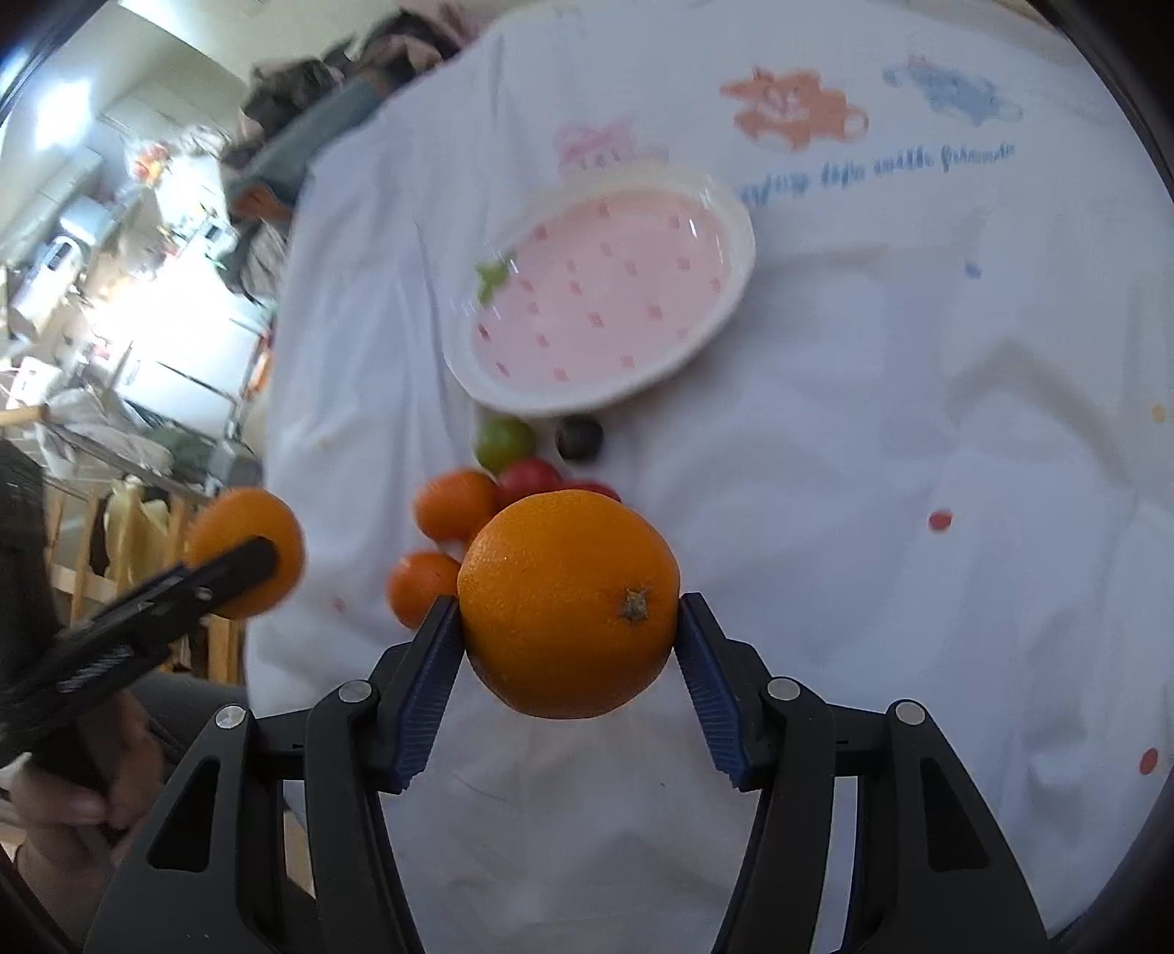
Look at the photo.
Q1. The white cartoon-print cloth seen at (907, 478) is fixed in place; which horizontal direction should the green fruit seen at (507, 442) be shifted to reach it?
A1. Right.

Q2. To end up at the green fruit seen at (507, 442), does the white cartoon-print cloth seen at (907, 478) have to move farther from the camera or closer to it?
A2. Farther.

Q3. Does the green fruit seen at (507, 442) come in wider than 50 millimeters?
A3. No.

